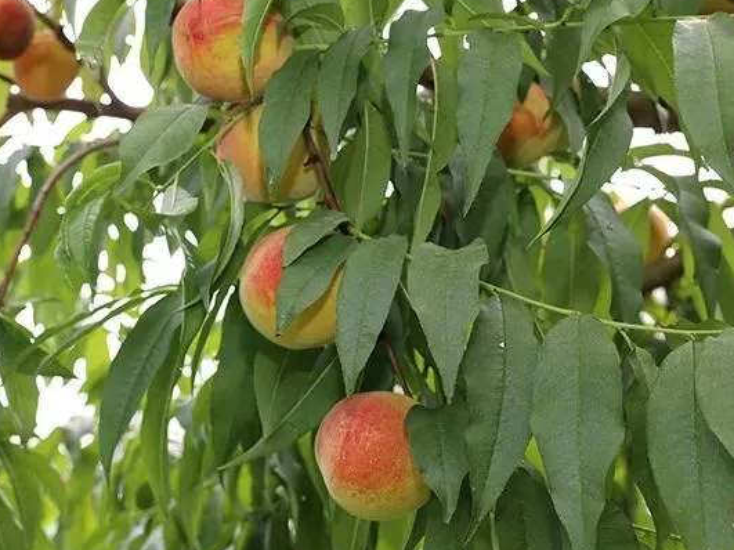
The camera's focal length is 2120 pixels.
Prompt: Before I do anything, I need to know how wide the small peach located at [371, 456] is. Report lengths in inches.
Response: 2.7 inches

